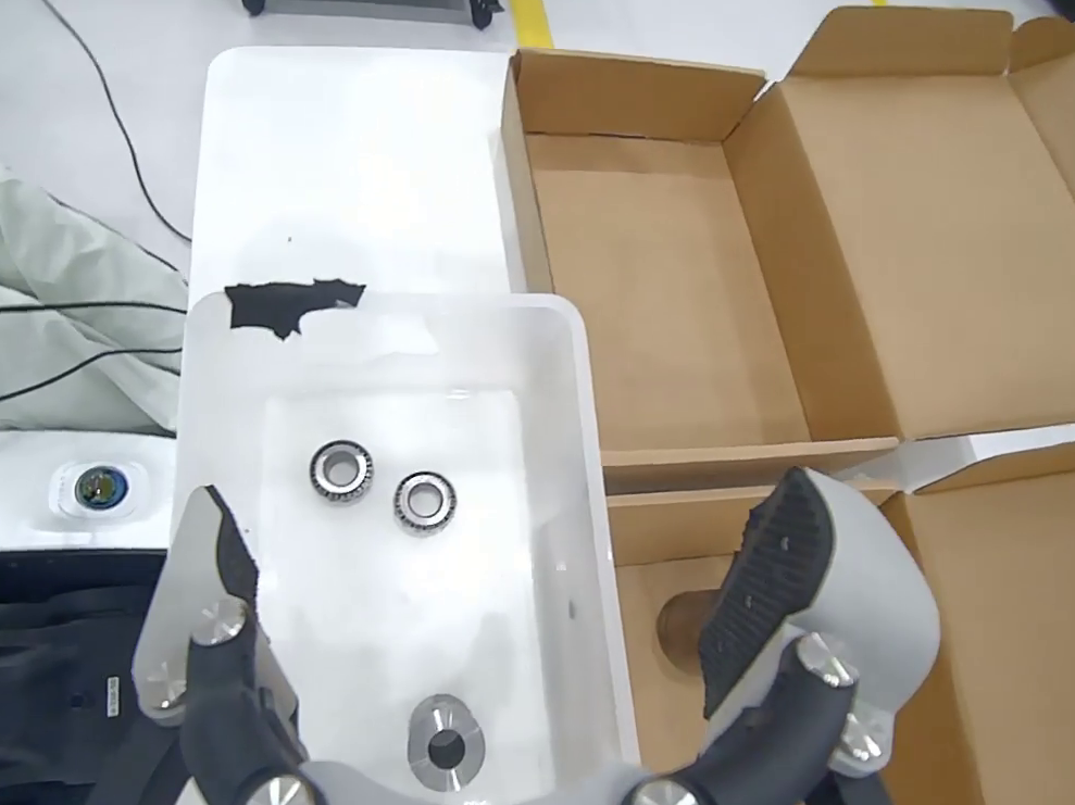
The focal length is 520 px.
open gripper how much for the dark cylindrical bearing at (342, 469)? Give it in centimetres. Around 3.7 centimeters.
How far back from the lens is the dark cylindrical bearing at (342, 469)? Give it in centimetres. Around 32.4 centimeters.
